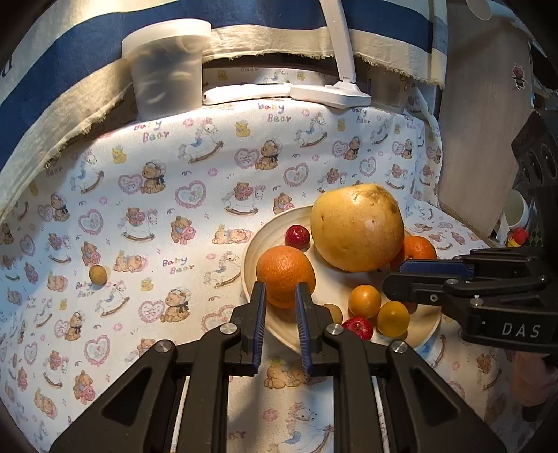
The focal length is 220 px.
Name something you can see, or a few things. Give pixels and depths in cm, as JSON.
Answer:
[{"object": "cloth", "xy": [195, 167], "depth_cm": 20.6}, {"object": "orange", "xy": [285, 275], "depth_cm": 14.8}, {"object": "lidded translucent tub", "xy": [167, 66], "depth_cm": 14.2}]

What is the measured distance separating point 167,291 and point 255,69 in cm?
32.6

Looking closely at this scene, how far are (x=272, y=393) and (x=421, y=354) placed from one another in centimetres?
12.7

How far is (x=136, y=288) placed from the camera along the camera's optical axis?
18.3cm

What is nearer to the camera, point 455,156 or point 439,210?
point 455,156

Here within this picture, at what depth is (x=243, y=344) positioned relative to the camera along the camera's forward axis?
7.4 centimetres

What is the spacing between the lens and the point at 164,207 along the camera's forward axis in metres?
0.214

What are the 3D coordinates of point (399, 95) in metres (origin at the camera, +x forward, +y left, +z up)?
(0.269, -0.210, 0.238)

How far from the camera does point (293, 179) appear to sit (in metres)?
0.268

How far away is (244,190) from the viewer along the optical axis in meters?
0.247

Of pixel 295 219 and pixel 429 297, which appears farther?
pixel 295 219

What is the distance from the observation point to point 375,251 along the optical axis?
15.4 cm

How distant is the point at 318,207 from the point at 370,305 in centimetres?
9.3

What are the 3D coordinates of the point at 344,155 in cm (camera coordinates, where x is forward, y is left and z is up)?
(28.0, -9.5, 11.0)

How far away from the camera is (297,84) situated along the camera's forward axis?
0.294 m

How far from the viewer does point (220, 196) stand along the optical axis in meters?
0.238

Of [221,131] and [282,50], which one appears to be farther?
[282,50]

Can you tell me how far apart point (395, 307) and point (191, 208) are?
22.6 centimetres
